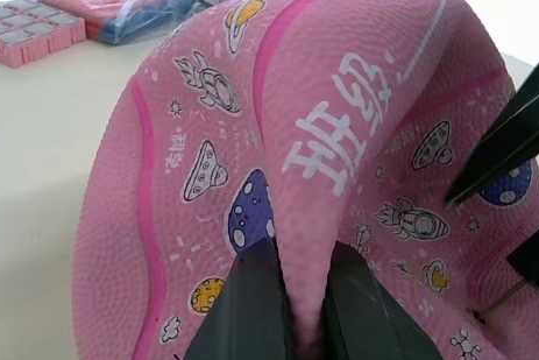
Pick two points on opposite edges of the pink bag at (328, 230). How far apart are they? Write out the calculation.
Physical span: about 13.9 cm
Opposite edges: (79, 230), (533, 230)
Span in pixels = 533 - 79 = 454 px
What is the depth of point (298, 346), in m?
0.067
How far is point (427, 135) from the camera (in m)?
0.137
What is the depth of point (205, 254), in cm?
11.6
